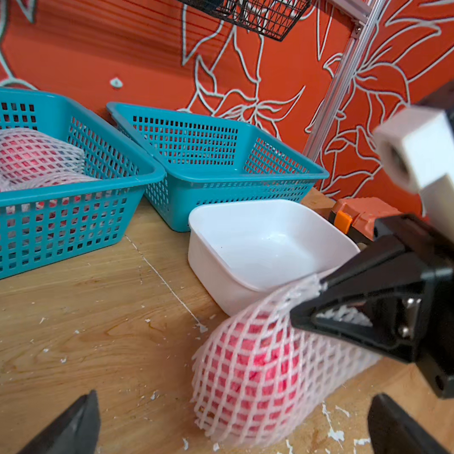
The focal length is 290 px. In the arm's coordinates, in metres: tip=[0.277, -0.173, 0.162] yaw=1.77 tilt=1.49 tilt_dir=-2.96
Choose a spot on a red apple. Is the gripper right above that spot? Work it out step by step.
Red apple: at (264, 357)
Where the gripper would land: below the image
Error right in the image: about 0.030 m
Error up in the image: about 0.059 m
Image right, in the arm's axes = (cos(yaw), sin(yaw)) = (cos(1.77), sin(1.77)) = (-0.198, 0.980)
Image up, in the arm's axes = (-sin(yaw), cos(yaw)) = (-0.980, -0.198)
Move = error right * image right + error up * image up = 0.030 * (-0.198, 0.980) + 0.059 * (-0.980, -0.198) = (-0.064, 0.018) m
Goal = tip + move = (0.277, -0.173) + (-0.064, 0.018) = (0.213, -0.155) m
Distance to move = sqrt((-0.064)^2 + 0.018^2) = 0.066 m
Lined up (within 0.02 m)? 0.066 >= 0.02, so no
